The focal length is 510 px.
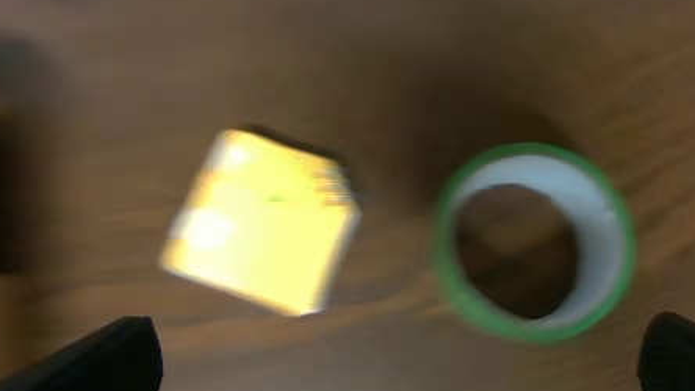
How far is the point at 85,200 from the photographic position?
0.952ft

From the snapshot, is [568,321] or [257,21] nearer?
[568,321]

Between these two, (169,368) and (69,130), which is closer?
(169,368)

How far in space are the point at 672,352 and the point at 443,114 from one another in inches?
8.43

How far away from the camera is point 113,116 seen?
30.0 cm

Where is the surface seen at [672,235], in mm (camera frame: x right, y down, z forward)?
(174, 22, 256)

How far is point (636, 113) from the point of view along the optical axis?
0.273 meters

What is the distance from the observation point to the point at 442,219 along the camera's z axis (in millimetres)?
263

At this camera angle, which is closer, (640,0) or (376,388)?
(376,388)

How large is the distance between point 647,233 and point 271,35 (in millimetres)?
240

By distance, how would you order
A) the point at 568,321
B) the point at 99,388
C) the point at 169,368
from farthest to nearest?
the point at 169,368
the point at 568,321
the point at 99,388

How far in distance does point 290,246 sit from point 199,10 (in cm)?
15.9

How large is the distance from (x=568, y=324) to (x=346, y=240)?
4.67 inches

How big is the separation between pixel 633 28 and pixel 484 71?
0.314 feet

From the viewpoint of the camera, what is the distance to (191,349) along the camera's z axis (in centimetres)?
26.7

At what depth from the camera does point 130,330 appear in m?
0.093

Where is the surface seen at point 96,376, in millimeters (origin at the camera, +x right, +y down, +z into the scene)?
(-38, 28, 83)

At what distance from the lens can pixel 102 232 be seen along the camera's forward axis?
0.936 feet

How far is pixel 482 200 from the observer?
0.886ft

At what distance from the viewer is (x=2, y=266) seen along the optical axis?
0.939ft

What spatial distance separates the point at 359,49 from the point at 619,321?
0.206 metres

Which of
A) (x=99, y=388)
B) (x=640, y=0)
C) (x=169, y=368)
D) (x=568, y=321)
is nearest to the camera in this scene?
(x=99, y=388)

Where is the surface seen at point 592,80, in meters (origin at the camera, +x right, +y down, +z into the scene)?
(0.143, -0.067, 0.279)
